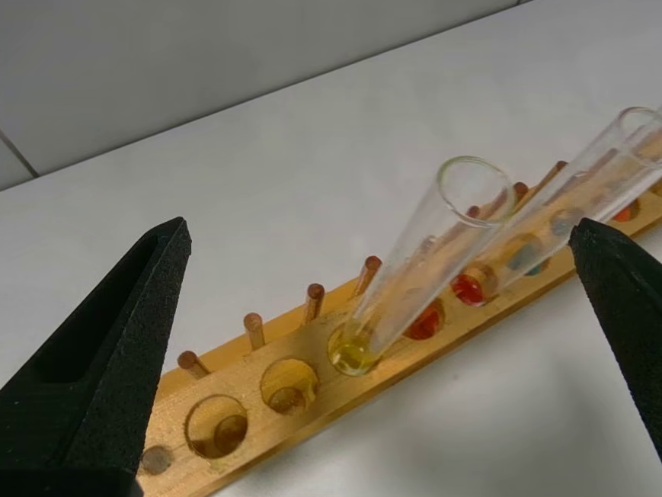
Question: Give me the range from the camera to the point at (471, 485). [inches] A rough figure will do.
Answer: 10 inches

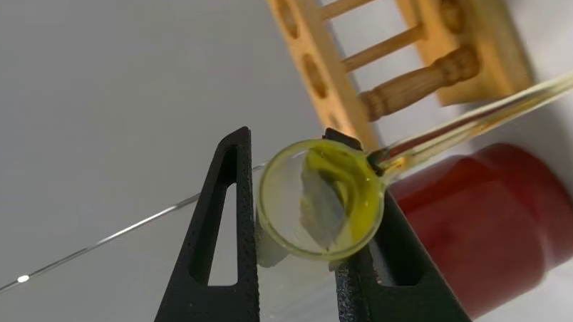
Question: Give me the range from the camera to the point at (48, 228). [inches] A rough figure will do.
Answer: 15 inches

